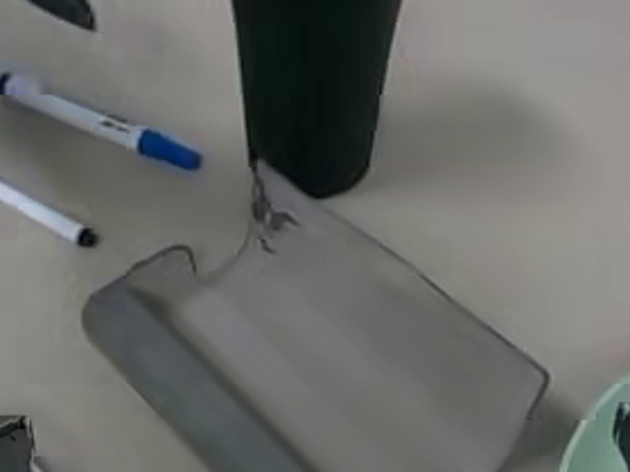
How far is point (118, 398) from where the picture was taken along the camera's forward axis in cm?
33.5

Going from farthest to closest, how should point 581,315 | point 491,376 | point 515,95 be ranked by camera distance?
point 515,95
point 581,315
point 491,376

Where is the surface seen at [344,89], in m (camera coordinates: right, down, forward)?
(0.011, -0.059, 0.378)

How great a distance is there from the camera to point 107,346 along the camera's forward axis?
1.086 ft

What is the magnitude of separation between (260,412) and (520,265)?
0.139m

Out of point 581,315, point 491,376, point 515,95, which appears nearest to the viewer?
point 491,376

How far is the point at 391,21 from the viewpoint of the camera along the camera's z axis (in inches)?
14.54

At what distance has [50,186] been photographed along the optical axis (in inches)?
16.57

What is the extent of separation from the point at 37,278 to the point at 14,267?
0.013m

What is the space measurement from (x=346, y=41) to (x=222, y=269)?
0.106 metres

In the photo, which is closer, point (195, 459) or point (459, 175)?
point (195, 459)

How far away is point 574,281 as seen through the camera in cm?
39.0

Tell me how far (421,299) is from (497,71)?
8.26 inches

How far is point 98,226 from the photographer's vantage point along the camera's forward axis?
0.403m

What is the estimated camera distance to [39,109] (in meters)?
0.455

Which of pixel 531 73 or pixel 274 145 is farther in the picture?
pixel 531 73

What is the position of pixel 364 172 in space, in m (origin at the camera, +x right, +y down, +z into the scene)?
(0.022, -0.028, 0.425)

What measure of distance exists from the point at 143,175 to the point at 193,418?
0.520ft

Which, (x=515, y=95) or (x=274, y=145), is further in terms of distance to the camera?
(x=515, y=95)

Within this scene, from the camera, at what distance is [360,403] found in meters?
0.339

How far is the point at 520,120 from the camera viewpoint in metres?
0.463

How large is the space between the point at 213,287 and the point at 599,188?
7.31 inches

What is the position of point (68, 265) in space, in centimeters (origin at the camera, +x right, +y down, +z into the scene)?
(-10.8, 1.3, 38.5)
